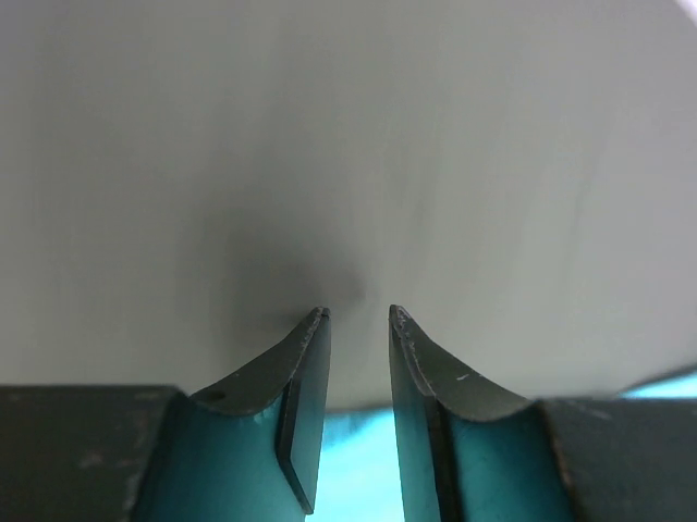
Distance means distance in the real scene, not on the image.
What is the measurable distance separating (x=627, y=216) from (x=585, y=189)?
0.050 m

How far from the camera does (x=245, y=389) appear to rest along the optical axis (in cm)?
7.7

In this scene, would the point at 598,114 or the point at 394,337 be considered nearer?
the point at 394,337

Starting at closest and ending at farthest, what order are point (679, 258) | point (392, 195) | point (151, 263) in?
point (151, 263)
point (392, 195)
point (679, 258)

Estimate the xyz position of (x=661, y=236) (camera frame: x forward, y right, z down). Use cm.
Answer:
(27.3, 20.0, -1.6)

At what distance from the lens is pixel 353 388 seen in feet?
0.533

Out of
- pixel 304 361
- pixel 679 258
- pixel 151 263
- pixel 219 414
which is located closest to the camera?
pixel 219 414

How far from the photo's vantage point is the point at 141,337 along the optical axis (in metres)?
0.120

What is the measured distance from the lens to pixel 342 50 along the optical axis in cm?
13.5

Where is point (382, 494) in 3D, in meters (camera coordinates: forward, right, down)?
(0.178, 0.012, 0.098)

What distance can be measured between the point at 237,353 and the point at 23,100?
0.283 feet

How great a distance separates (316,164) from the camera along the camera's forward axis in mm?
138

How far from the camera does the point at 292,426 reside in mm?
73

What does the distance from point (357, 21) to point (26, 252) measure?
116mm

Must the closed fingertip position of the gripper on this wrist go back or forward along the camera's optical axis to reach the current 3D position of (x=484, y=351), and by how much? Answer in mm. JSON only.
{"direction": "forward", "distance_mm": 50}

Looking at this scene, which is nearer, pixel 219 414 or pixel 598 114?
pixel 219 414

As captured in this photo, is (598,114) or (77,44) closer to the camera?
(77,44)

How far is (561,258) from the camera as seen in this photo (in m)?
0.219

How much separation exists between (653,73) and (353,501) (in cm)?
26.8

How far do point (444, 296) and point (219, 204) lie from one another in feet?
0.328

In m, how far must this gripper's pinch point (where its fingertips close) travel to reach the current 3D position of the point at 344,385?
0.030

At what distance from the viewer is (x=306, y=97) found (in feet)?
0.434

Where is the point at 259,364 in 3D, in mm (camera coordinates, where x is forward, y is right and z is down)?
(93, -21, 23)

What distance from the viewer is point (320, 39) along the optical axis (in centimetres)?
13.1

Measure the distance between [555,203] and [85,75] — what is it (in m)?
0.196

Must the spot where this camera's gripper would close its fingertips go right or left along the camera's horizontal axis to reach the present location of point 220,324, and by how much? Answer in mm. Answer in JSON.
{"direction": "left", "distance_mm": 42}

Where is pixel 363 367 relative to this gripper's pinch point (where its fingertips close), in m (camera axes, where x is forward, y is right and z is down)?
(0.014, 0.003, 0.021)
